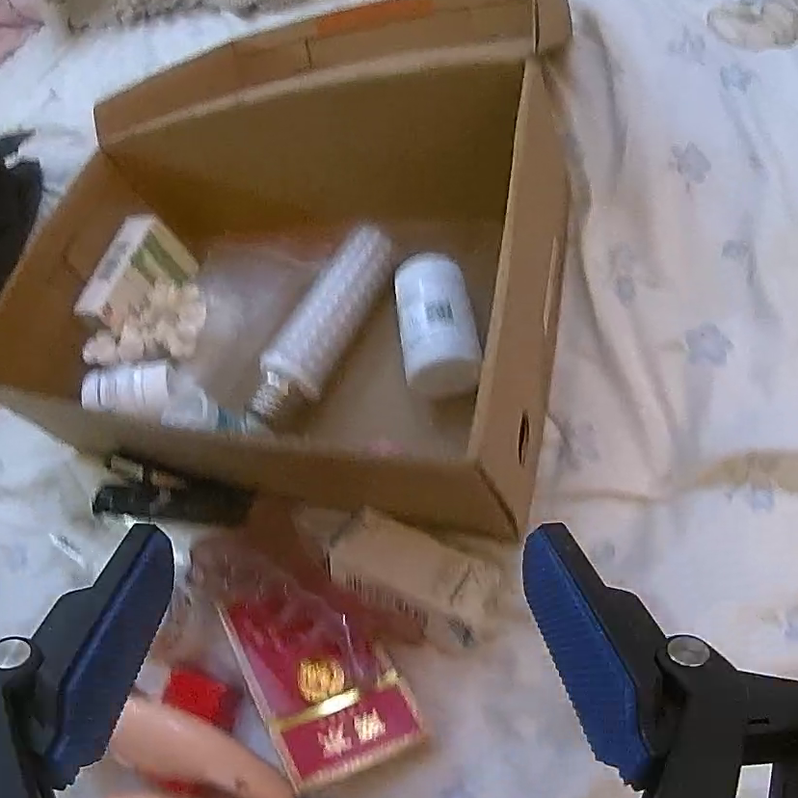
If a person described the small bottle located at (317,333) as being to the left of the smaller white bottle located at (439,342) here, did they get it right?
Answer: Yes
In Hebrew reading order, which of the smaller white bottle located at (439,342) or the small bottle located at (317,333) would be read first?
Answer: The smaller white bottle
